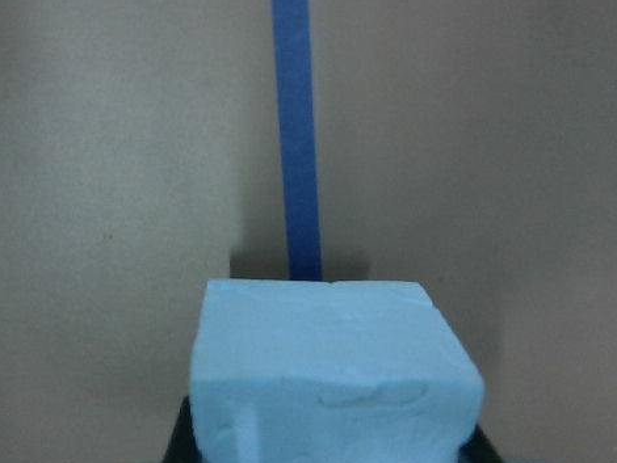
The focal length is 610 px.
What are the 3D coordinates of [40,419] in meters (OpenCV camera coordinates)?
(-0.091, 0.064, 0.206)

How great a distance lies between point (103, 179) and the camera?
17.8 cm

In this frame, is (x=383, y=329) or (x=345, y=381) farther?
(x=383, y=329)

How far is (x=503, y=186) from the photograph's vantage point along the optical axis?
0.604 feet

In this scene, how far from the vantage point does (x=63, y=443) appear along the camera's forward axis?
21.0 cm

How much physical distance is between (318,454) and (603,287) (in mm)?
113

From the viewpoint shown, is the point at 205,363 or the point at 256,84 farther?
the point at 256,84

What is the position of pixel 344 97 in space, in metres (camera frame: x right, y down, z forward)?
(0.010, -0.038, 0.173)

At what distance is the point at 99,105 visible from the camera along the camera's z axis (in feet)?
0.559

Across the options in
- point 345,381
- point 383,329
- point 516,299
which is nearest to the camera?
point 345,381

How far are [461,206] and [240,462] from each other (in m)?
0.098

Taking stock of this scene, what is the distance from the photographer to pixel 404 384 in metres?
0.134

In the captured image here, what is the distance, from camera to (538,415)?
0.213 m

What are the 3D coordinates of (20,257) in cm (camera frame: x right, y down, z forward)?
(-8.9, 0.8, 18.5)

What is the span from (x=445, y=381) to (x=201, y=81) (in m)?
0.101

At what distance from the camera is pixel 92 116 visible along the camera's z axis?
0.171 metres

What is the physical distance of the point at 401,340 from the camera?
0.152 meters

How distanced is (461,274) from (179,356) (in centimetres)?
9.4

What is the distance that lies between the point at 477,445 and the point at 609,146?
0.100 metres

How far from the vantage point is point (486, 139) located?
0.587 feet

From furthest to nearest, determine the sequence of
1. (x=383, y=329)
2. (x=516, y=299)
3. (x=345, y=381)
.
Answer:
(x=516, y=299) > (x=383, y=329) > (x=345, y=381)

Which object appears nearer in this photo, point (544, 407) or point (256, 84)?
point (256, 84)

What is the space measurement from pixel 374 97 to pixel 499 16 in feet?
0.130
